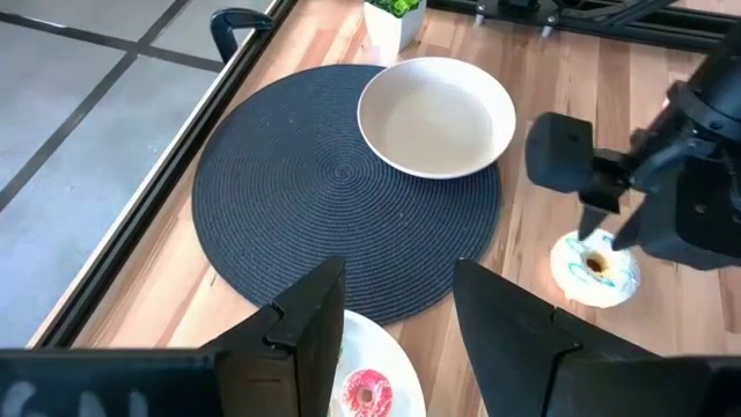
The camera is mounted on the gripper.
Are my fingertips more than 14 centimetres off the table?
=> Yes
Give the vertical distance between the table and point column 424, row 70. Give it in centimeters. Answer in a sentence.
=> Point column 424, row 70 is 2.6 centimetres above the table.
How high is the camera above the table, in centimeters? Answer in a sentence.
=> The lens's height over the table is 39.5 centimetres.
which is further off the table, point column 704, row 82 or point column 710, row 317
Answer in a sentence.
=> Of point column 704, row 82 and point column 710, row 317, point column 704, row 82 is higher.
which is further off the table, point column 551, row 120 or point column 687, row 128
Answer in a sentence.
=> Of point column 551, row 120 and point column 687, row 128, point column 687, row 128 is higher.
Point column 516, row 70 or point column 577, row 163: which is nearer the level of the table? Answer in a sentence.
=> Of point column 516, row 70 and point column 577, row 163, point column 516, row 70 is lower.
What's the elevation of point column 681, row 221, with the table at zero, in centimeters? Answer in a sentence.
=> Relative to the table, the height of point column 681, row 221 is 19.9 centimetres.
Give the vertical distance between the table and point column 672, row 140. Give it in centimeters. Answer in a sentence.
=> Point column 672, row 140 is 20.5 centimetres above the table.
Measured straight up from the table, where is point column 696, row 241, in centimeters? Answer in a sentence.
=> Relative to the table, the height of point column 696, row 241 is 19.8 centimetres.
